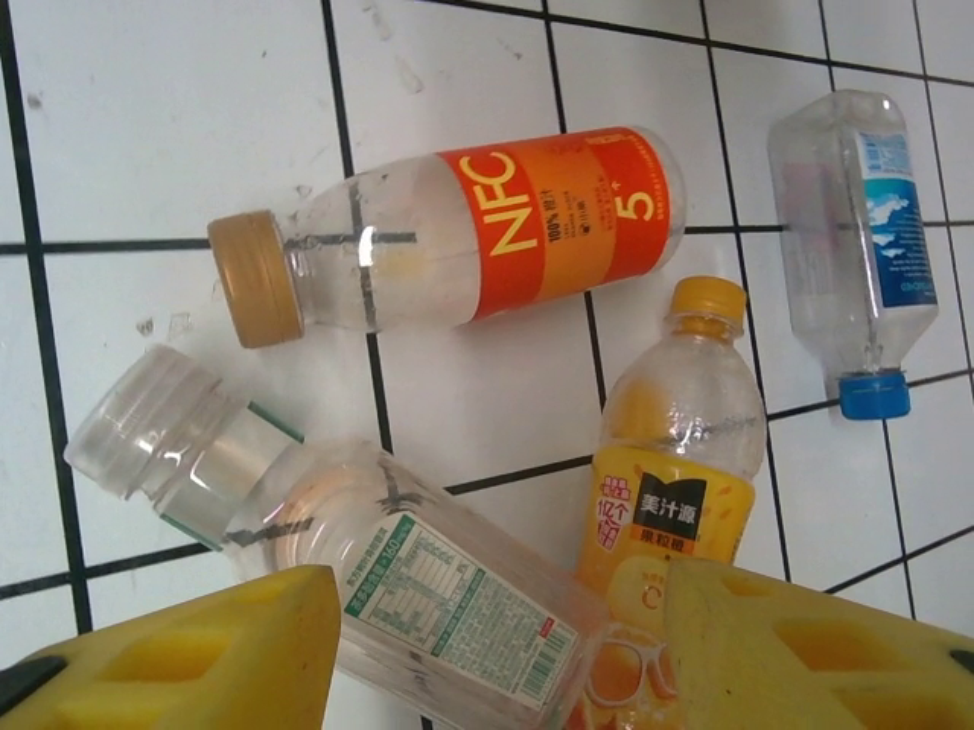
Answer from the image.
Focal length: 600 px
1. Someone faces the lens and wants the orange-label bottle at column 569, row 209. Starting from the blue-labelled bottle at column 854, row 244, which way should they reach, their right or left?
Right.
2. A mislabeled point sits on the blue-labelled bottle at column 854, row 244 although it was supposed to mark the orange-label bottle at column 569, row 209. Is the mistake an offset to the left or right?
Right.
